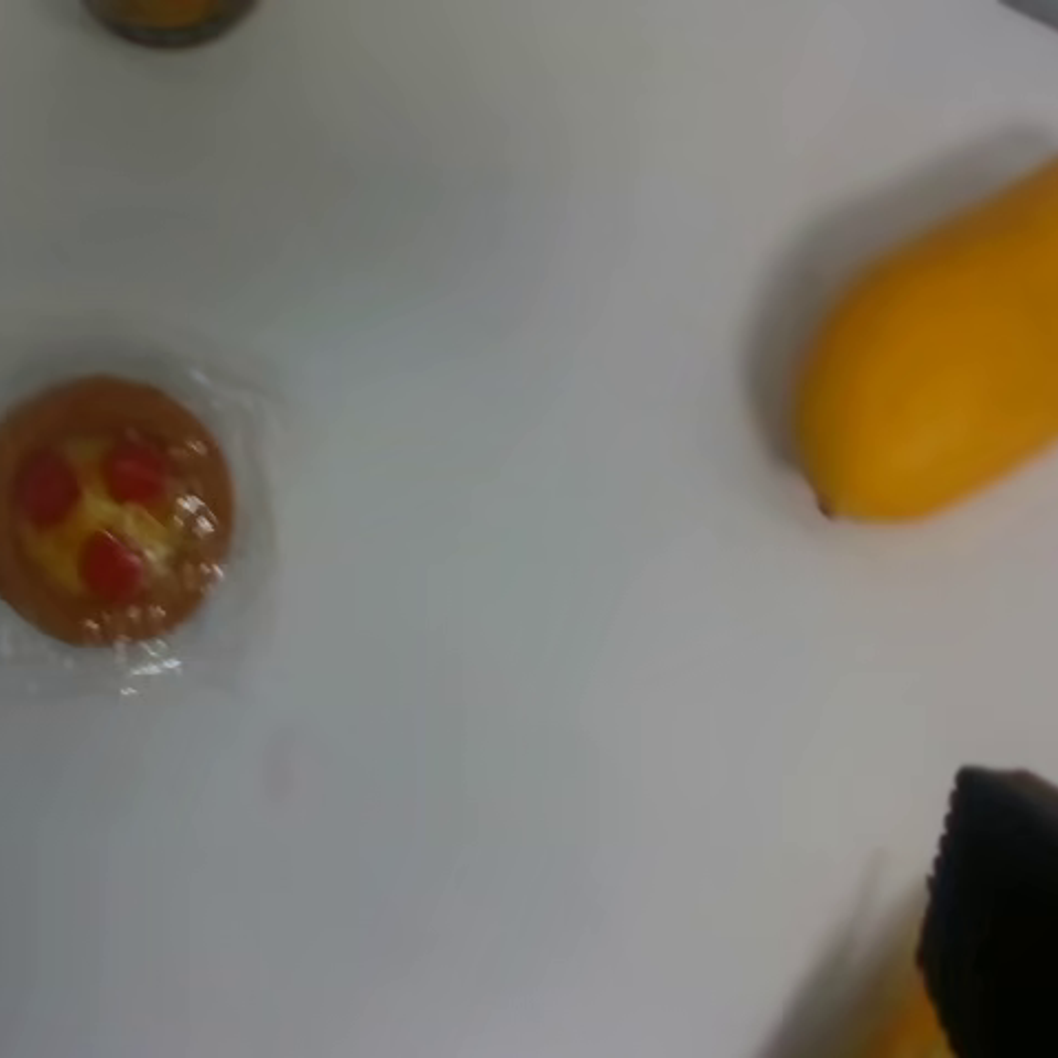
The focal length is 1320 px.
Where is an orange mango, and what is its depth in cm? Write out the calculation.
Pixel: (946, 353)
Endpoints: (897, 252), (1016, 468)
Apparent size = sqrt((1016 - 897)^2 + (468 - 252)^2) = 247 px
True size ≈ 6.1 cm
Distance = focal length * true size / apparent size = 1320 * 6.1 / 247 = 32.6 cm
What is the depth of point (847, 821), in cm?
37.1
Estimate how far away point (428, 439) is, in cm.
38.6
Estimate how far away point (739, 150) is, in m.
0.384
